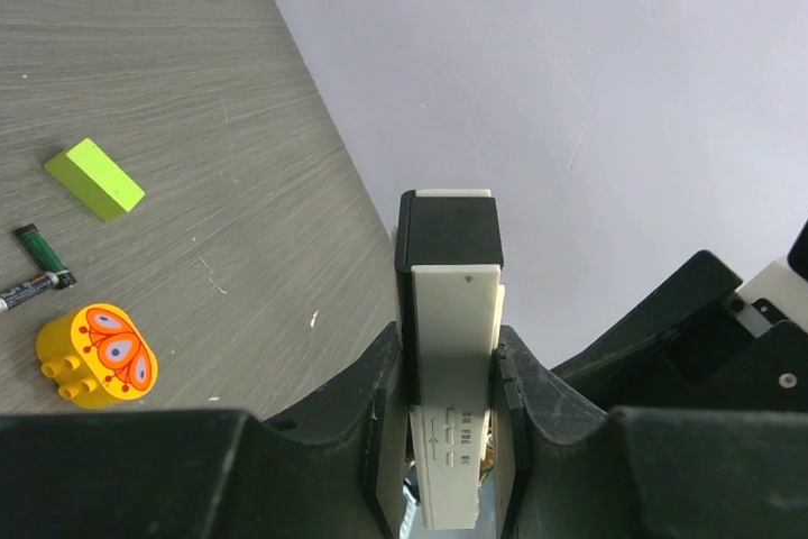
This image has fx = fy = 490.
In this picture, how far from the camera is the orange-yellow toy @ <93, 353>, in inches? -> 11.1 inches
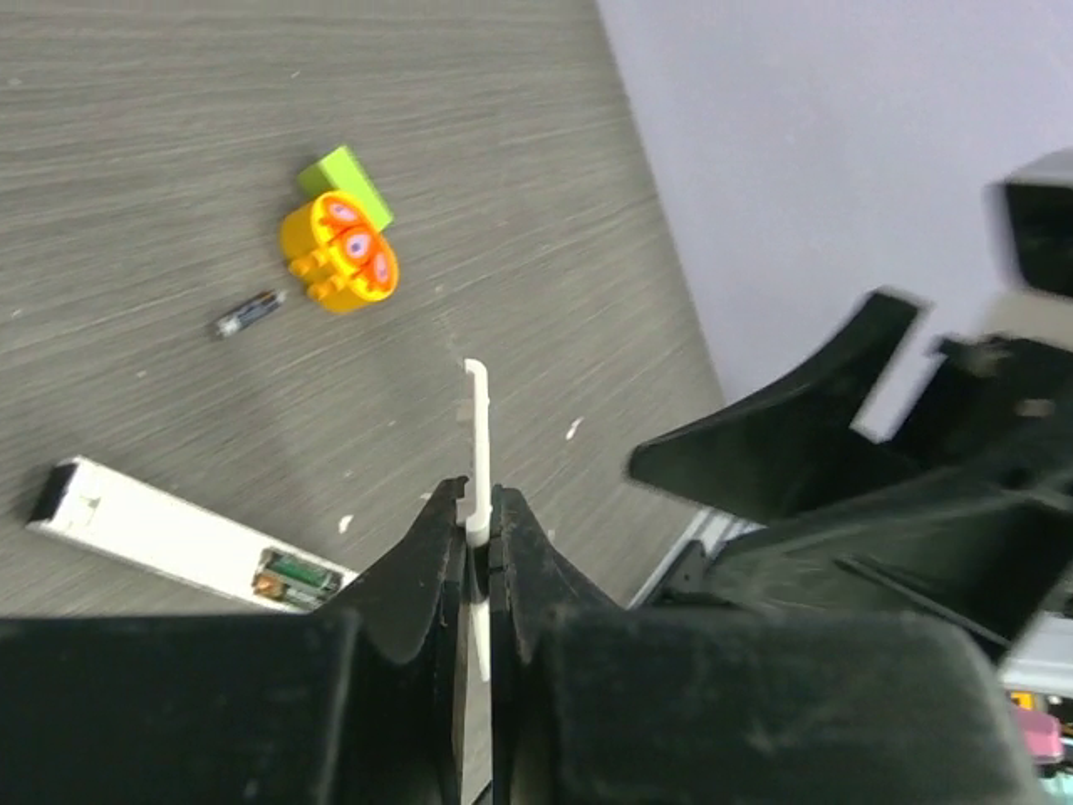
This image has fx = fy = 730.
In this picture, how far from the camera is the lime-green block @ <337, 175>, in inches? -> 15.8 inches
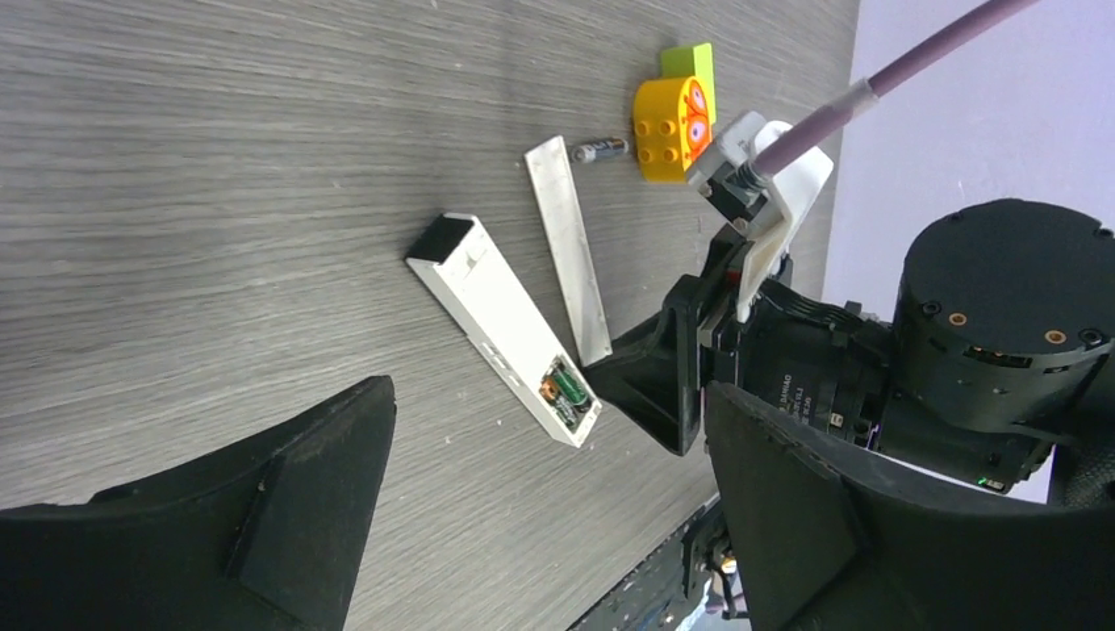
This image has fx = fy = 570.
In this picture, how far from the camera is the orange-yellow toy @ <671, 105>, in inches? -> 13.0 inches
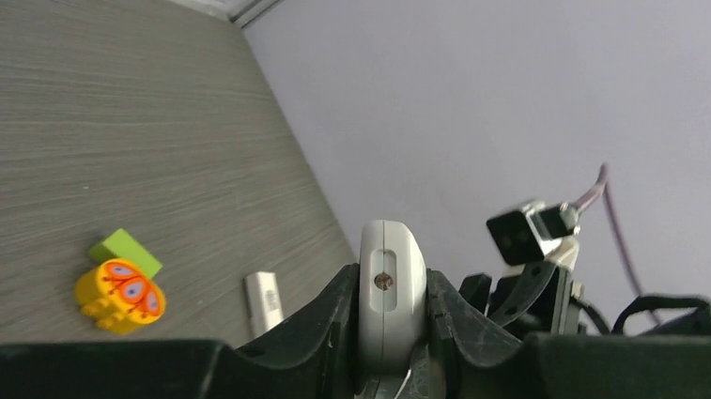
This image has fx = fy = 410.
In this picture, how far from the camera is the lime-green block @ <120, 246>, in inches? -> 13.9 inches
